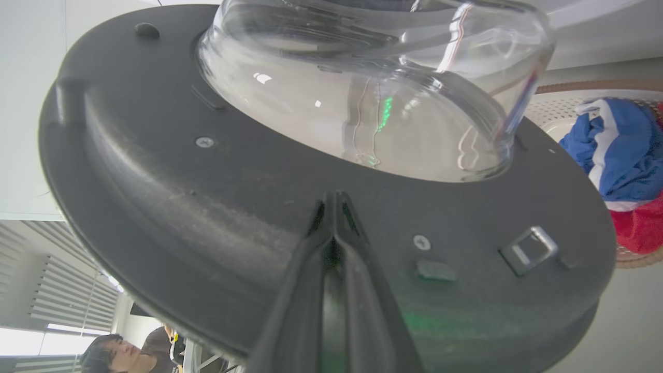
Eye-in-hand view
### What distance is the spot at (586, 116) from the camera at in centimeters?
approximately 37.3 cm

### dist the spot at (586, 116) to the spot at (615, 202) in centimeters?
approximately 13.5 cm

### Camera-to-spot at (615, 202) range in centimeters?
approximately 33.3 cm

